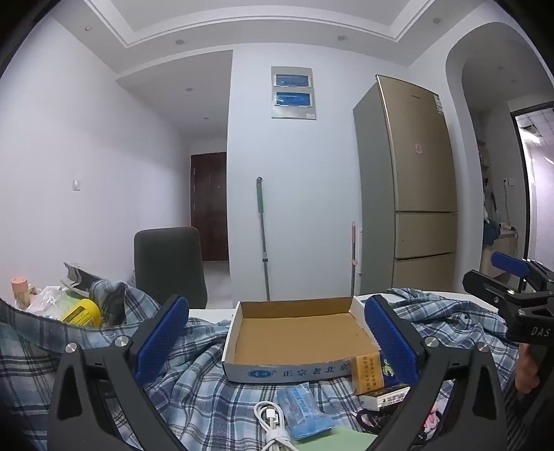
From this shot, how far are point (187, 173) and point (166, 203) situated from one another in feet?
3.75

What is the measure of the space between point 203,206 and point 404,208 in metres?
3.77

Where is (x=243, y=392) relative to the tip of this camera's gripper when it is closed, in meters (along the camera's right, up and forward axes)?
(-0.043, -0.175, 0.091)

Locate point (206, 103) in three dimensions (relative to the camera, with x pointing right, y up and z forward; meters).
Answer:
(-0.977, 1.791, 2.430)

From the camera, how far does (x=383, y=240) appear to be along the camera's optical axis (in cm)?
116.0

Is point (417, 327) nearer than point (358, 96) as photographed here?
Yes

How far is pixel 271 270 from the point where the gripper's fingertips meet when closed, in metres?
1.38

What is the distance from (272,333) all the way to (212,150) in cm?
427.3

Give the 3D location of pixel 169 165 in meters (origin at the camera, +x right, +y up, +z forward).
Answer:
(-1.759, 1.120, 3.045)

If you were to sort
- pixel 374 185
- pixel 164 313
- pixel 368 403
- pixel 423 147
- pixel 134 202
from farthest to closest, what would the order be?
1. pixel 134 202
2. pixel 374 185
3. pixel 423 147
4. pixel 368 403
5. pixel 164 313

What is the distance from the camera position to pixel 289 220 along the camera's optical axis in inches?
57.93

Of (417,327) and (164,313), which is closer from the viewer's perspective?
(164,313)

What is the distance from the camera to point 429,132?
93.2cm

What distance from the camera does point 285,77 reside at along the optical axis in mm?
1354

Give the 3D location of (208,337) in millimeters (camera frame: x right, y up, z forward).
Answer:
(-110, -167, 301)

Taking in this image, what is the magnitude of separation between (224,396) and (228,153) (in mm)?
1460

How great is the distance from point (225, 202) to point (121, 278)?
258.9cm

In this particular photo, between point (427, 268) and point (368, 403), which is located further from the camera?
point (427, 268)

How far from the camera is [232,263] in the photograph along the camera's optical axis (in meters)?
1.48

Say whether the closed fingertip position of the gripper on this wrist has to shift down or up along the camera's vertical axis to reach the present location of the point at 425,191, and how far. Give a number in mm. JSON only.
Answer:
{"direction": "up", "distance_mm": 270}

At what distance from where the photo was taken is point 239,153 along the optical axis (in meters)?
1.42

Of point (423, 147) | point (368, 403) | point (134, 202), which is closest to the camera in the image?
point (368, 403)

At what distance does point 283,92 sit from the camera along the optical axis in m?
1.37

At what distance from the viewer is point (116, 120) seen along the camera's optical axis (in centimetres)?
150.7

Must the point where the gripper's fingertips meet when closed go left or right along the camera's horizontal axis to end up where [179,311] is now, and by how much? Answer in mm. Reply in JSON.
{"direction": "left", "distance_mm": 52}

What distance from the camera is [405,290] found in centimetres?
51.1

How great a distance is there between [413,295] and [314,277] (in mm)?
1057
